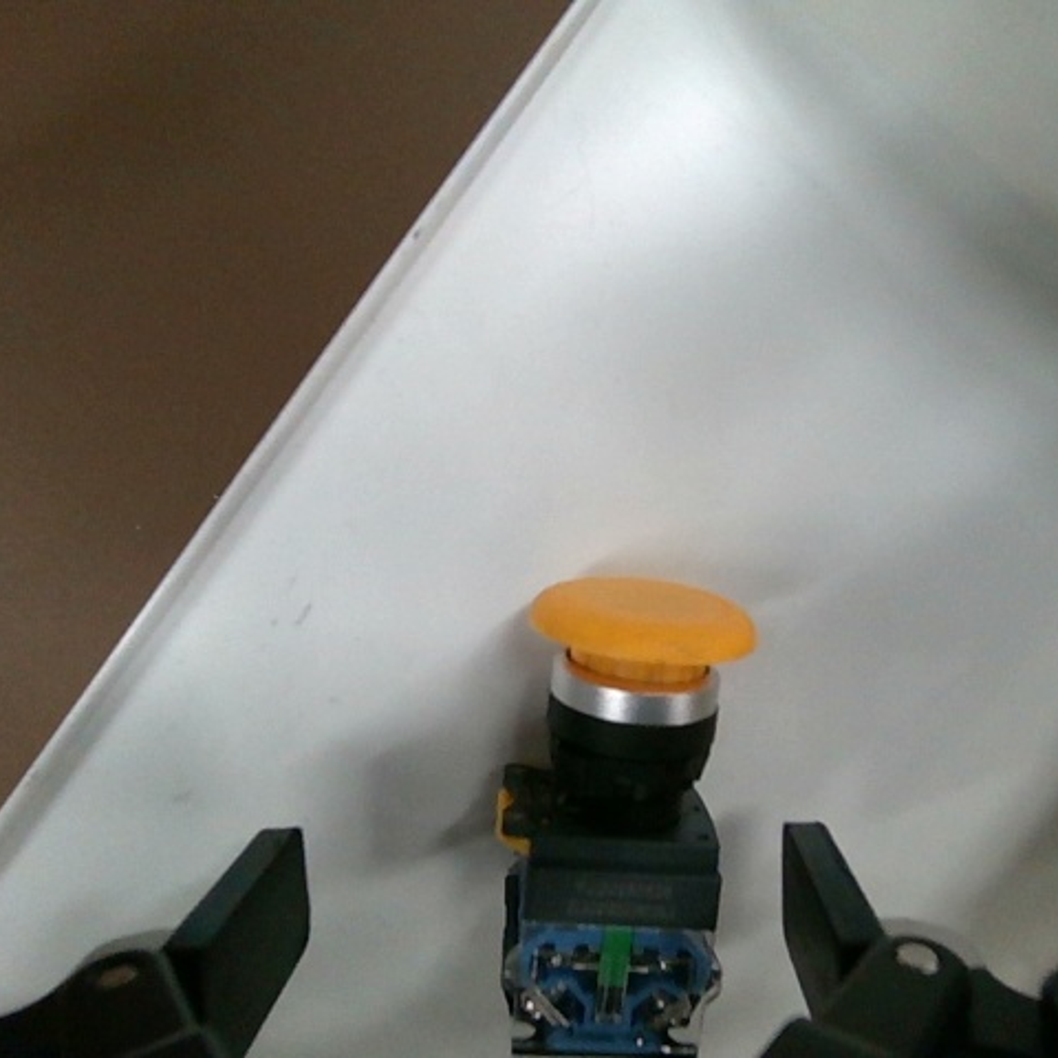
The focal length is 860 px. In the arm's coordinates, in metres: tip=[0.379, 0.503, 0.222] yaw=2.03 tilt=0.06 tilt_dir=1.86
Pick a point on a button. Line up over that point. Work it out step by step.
Button: pixel (627, 814)
Going straight down, the gripper lands at: (544, 842)
Offset right in the picture ≈ 0.013 m
Offset up in the picture ≈ 0.016 m
Picture right, in the arm's axes = (cos(yaw), sin(yaw)) = (cos(2.03), sin(2.03)) = (-0.443, 0.896)
Picture up, in the arm's axes = (-sin(yaw), cos(yaw)) = (-0.896, -0.443)
Move = offset right × picture right + offset up × picture up = 0.013 × (-0.443, 0.896) + 0.016 × (-0.896, -0.443) = (-0.020, 0.005) m
New position = tip + move = (0.379, 0.503) + (-0.020, 0.005) = (0.359, 0.508) m
Distance to move = √((-0.020)² + 0.005²) = 0.021 m
Already lined up (within 0.02 m)? 0.021 ≥ 0.02, so no
